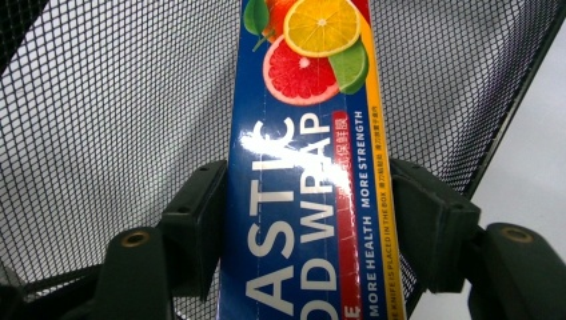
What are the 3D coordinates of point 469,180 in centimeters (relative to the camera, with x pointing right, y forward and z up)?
(8.0, 12.3, -0.9)

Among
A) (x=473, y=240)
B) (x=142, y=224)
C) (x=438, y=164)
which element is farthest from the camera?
(x=142, y=224)

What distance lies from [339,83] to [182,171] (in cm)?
16.3

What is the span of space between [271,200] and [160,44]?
0.211m

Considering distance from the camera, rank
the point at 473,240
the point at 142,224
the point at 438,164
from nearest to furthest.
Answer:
the point at 473,240 < the point at 438,164 < the point at 142,224

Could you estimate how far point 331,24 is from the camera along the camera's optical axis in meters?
0.096

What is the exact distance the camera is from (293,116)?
0.090 metres

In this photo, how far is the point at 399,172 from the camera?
0.293 feet

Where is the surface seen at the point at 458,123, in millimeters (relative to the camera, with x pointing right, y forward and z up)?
(109, 178, 23)

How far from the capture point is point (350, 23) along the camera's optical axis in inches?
3.78

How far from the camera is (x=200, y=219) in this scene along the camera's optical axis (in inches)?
2.74

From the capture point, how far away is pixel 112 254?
60mm

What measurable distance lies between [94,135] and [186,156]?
3.47 inches

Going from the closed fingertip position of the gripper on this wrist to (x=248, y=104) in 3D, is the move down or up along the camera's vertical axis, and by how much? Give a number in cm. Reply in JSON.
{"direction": "up", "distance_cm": 2.4}

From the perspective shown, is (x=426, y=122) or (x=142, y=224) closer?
(x=426, y=122)

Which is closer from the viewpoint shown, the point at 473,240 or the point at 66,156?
the point at 473,240

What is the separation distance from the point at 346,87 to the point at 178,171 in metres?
0.167

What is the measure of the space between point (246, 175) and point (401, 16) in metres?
0.174

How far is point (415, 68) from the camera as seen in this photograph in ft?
0.624

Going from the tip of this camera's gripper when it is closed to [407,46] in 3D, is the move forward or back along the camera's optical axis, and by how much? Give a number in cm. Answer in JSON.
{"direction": "forward", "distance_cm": 8.0}

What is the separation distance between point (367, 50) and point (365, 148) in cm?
3.4

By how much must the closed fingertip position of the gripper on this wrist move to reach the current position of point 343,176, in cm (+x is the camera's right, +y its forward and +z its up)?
(0.8, -3.0, 0.2)

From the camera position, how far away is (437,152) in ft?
0.588

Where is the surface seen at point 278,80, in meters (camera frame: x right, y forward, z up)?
(-0.001, 0.094, 0.026)

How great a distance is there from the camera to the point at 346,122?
87 mm

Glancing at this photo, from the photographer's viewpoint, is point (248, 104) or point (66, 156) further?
point (66, 156)

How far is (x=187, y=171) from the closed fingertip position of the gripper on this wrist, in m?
0.134
